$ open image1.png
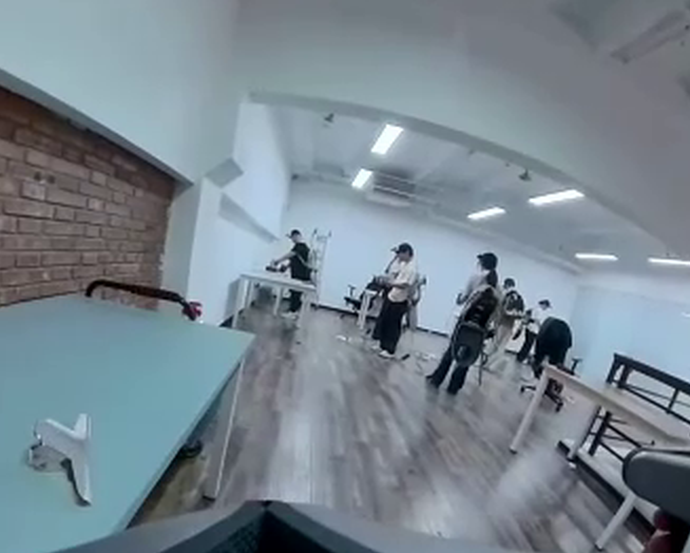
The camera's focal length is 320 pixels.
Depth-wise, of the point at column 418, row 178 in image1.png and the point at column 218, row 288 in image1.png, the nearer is the point at column 218, row 288 in image1.png.
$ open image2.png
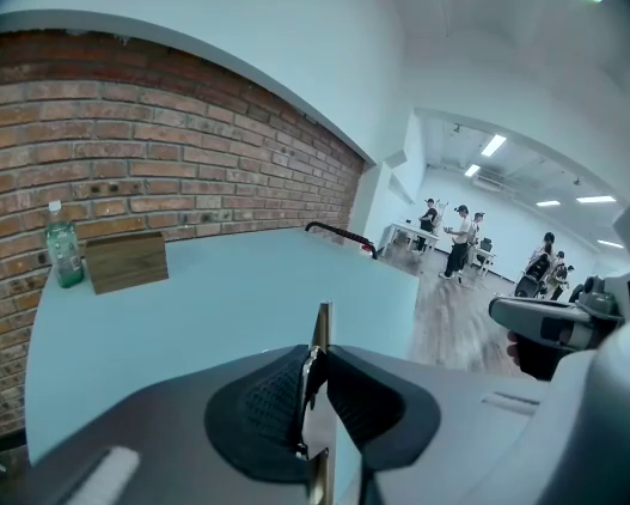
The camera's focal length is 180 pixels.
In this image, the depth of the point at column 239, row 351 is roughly 0.3 meters.
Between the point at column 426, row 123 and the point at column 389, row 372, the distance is 4.8 meters.
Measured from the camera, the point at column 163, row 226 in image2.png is 0.5 meters away.
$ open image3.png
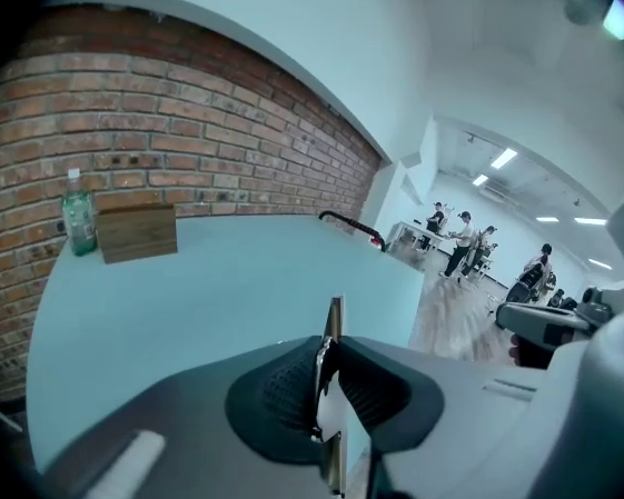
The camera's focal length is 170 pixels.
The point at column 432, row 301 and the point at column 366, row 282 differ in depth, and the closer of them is the point at column 366, row 282.
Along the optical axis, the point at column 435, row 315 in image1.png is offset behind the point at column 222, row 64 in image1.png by 4.3 meters.
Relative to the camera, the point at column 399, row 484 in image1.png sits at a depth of 1.6 meters.
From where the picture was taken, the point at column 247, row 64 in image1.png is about 2.0 meters away.
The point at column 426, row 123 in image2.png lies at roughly 3.1 meters from the camera.
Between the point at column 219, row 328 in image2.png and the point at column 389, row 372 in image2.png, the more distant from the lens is the point at column 219, row 328 in image2.png.
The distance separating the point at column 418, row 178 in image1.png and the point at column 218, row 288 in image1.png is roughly 4.4 meters.
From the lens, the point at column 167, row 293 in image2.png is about 0.3 meters away.
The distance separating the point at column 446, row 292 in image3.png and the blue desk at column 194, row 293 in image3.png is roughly 3.4 meters.
